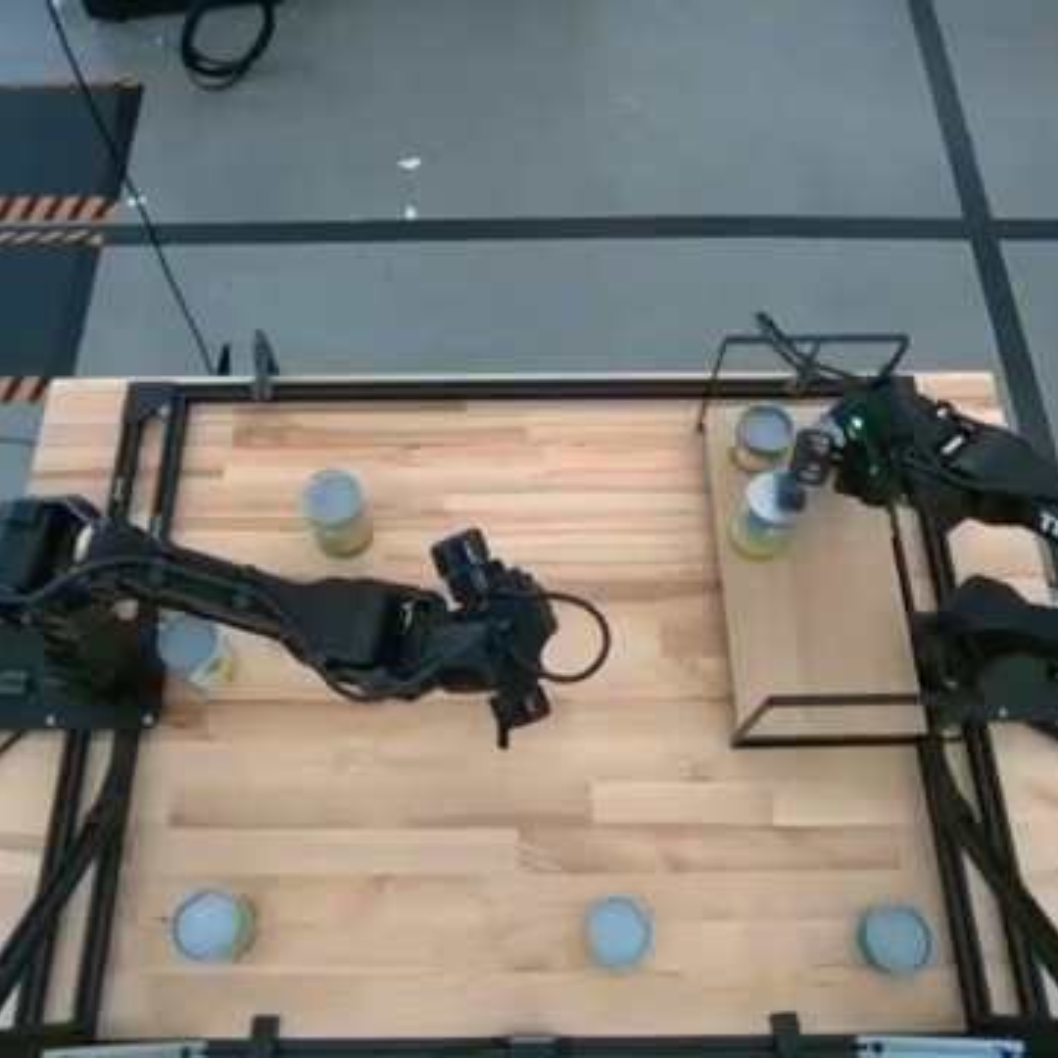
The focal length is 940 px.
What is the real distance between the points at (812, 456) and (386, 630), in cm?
48.7
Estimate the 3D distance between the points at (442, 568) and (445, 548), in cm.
2.0
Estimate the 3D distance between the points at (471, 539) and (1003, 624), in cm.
50.6
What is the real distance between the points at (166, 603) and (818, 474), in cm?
63.5
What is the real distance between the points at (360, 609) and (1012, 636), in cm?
61.0
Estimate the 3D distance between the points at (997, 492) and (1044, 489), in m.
0.04
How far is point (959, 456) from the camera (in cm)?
78.5
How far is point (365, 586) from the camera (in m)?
0.73
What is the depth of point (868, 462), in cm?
93.5
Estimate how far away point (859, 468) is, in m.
0.95
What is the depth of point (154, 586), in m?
0.66
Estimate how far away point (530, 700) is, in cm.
82.6
